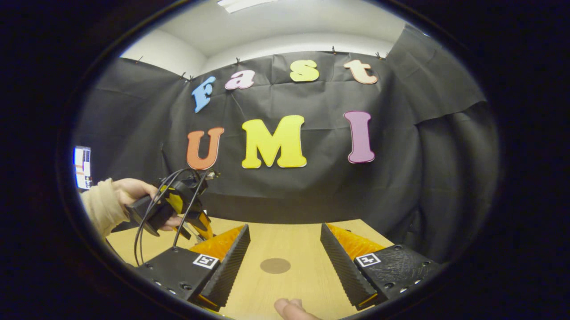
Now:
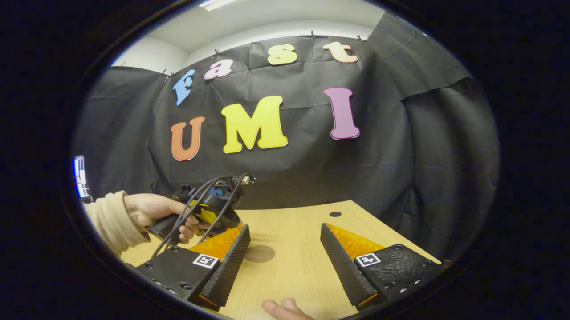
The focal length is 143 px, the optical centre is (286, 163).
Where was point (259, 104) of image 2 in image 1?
[281, 122]
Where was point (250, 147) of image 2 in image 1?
[270, 164]
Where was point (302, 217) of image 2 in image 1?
[314, 233]
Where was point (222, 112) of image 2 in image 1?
[243, 126]
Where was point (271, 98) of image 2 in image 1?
[293, 118]
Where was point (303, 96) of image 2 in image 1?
[324, 118]
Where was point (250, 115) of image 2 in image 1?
[271, 133]
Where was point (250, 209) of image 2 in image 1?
[265, 223]
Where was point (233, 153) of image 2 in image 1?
[251, 168]
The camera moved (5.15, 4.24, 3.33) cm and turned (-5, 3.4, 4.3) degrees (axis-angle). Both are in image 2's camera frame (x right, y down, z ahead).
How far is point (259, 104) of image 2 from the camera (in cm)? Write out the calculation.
Same point in image 1: (281, 122)
Lens distortion: too large to triangulate
Estimated depth ≈ 70.9 cm
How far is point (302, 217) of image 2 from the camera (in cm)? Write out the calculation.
Same point in image 1: (314, 233)
Lens distortion: too large to triangulate
Estimated depth ≈ 58.9 cm
